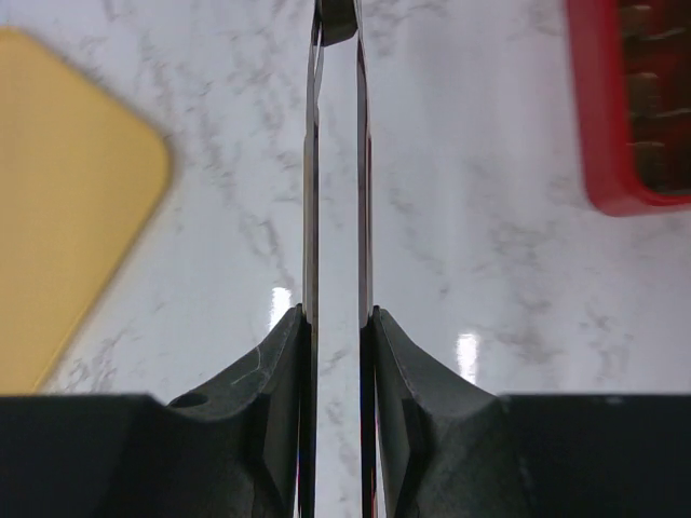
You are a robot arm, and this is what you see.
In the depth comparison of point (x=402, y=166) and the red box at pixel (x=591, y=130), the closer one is the red box at pixel (x=591, y=130).
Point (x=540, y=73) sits 28 centimetres from the camera.
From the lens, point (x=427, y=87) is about 29 centimetres away.
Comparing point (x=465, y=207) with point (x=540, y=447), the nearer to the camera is point (x=540, y=447).
